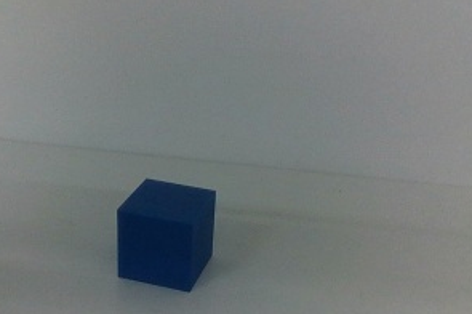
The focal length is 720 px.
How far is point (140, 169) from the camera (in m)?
0.63
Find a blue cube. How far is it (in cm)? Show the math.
Location: (165, 234)
Edges: (156, 285), (173, 182)
Span in the image = sqrt((173 - 156)^2 + (285 - 182)^2) = 104 px
Real span: about 6.9 cm
Depth = focal length * real span / span in the image = 720 * 6.9 / 104 = 47.8 cm
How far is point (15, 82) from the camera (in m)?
0.65
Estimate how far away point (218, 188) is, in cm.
60.3
